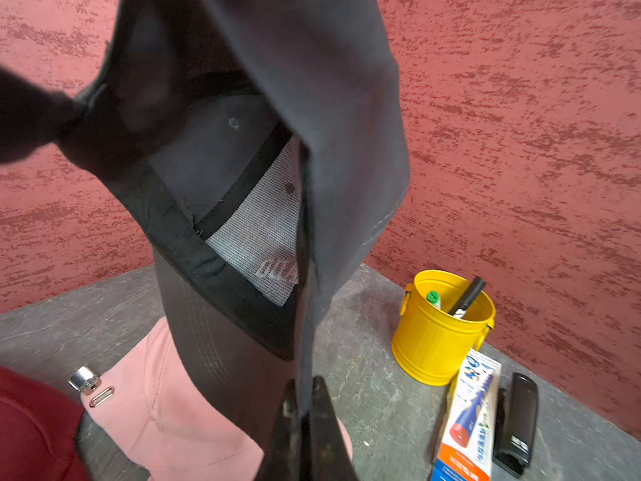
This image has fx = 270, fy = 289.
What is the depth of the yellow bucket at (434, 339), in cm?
36.2
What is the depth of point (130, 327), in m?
0.385
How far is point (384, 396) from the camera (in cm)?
34.7
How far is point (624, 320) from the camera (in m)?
0.358
